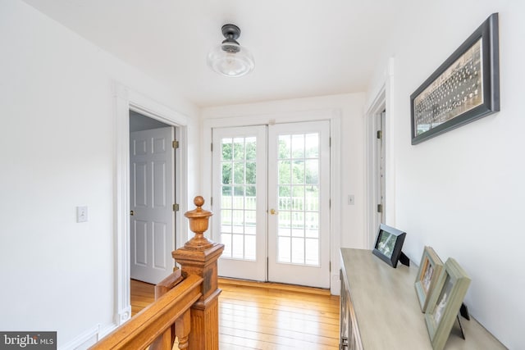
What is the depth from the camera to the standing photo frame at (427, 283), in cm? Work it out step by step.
Edges: (436, 253), (421, 310)
Physical span across the line of sight ~ 18.5 cm
Span in the image = sqrt((436 - 421)**2 + (310 - 253)**2) = 59 px
Focal length ~ 230 px
Distance = focal length * physical span / span in the image = 230 * 18.5 / 59 = 72.1 cm
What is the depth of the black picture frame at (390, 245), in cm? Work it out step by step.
Edges: (393, 227), (393, 267)
Physical span across the line of sight ~ 18.4 cm
Span in the image = 267 - 227 = 40 px
Distance = focal length * physical span / span in the image = 230 * 18.4 / 40 = 105.8 cm
